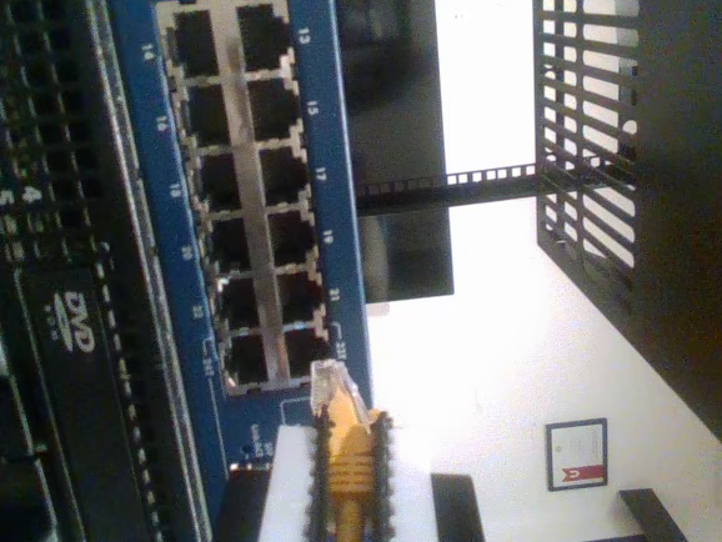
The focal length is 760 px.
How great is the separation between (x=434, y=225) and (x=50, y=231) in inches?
110.62

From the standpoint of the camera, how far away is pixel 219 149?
164 millimetres

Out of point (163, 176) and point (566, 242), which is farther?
point (566, 242)

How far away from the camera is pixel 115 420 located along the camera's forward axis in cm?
17.1

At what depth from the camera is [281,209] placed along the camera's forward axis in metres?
0.170

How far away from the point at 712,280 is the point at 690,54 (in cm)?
9.8

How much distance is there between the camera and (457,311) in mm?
3907

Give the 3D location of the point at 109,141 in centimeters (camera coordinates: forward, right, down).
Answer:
(15.3, -5.0, -2.6)

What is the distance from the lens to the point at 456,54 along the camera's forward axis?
278.4cm

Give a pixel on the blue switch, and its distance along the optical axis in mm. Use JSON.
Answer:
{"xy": [325, 131], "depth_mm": 165}

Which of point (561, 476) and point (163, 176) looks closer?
point (163, 176)

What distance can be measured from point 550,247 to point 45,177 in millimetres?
506

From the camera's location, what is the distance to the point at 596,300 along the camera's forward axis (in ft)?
1.647

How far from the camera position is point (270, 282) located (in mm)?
176

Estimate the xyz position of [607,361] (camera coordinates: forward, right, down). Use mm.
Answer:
(3988, 1287, 473)

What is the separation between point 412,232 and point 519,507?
83.45 inches

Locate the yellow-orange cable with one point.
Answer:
(347, 488)

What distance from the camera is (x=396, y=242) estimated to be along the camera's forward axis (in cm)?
295.8

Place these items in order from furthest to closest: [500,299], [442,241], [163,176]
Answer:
[500,299], [442,241], [163,176]
